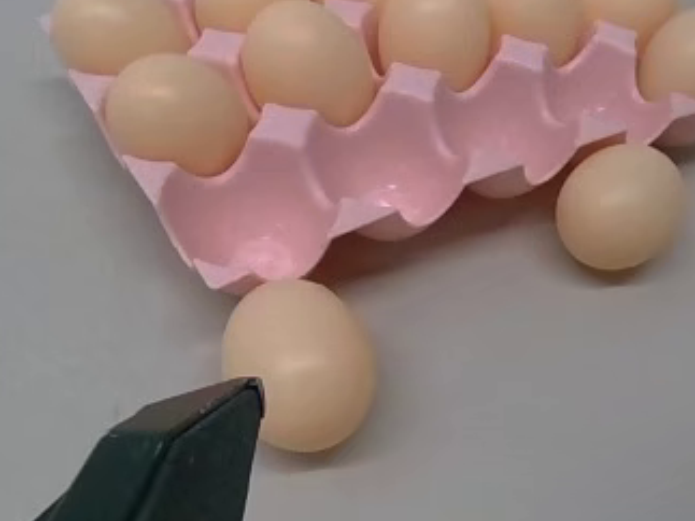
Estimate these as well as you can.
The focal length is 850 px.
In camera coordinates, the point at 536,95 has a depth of 27.5 centimeters.
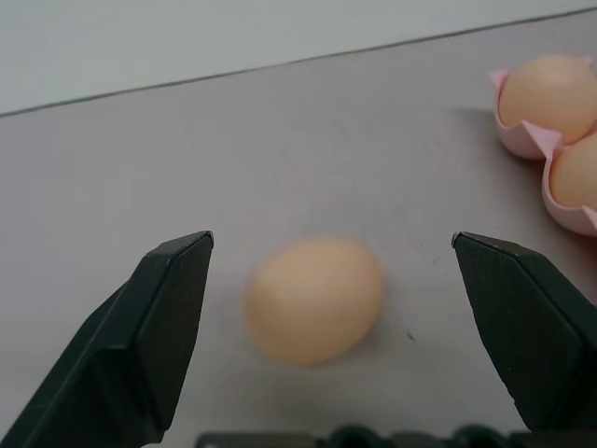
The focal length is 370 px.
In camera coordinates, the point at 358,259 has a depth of 13.7 centimeters.
